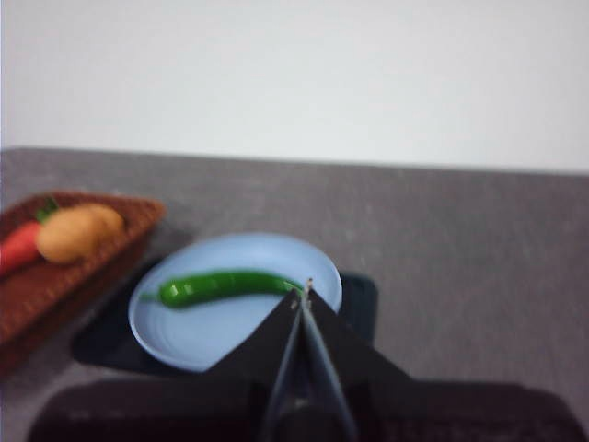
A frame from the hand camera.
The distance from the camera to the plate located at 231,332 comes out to 38.1 centimetres.
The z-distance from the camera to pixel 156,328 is 38.2 centimetres.
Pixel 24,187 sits 71.0 centimetres from the camera.
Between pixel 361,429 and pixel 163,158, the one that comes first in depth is pixel 361,429.
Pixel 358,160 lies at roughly 76.1 centimetres from the camera.
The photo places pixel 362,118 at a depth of 72.3 centimetres.
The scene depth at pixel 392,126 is 71.9 centimetres.
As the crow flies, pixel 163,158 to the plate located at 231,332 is 53.4 centimetres.
